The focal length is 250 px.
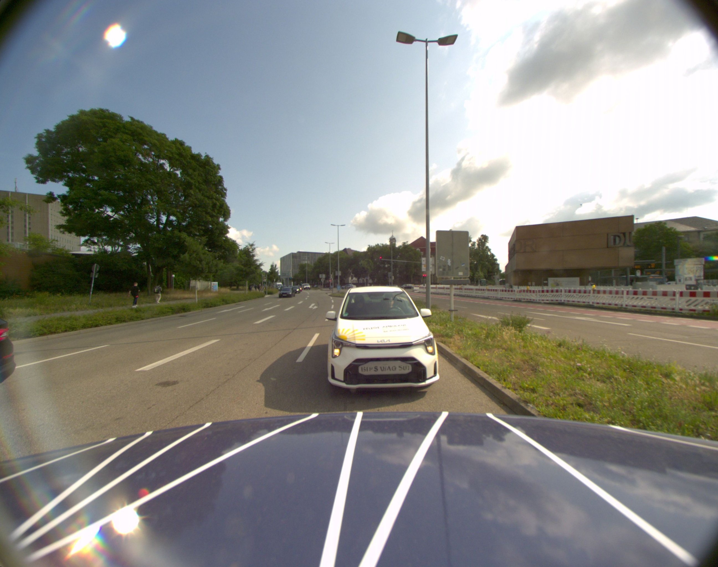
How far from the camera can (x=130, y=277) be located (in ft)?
108

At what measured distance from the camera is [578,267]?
24776mm

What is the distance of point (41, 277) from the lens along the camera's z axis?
81.1 feet

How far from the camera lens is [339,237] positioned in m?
45.3

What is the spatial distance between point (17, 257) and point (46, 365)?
5.37 meters

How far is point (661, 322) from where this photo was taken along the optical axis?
9781 mm

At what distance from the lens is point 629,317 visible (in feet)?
37.4

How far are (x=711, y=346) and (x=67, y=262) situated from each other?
44862 mm

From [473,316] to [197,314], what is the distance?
1721cm

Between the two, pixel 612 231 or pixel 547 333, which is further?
pixel 612 231

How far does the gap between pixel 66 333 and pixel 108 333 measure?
3.65ft

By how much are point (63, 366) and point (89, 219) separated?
23277 mm

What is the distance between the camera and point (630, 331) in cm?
836

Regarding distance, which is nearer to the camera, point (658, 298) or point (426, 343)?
point (426, 343)

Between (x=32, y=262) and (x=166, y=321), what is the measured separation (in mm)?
24532

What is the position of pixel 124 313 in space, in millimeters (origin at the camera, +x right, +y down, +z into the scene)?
(-11573, 1320, 12359)

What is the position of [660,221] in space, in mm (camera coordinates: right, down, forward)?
(92566, -20001, 77845)

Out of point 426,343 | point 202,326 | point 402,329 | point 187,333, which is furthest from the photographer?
point 202,326

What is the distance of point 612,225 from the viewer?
2356 centimetres

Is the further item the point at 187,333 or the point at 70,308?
the point at 70,308

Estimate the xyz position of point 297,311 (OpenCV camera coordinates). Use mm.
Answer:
(-4045, 1648, 16305)

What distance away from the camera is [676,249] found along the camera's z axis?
236ft

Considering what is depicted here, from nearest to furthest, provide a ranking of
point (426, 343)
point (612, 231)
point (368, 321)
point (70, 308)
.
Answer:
point (426, 343)
point (368, 321)
point (70, 308)
point (612, 231)
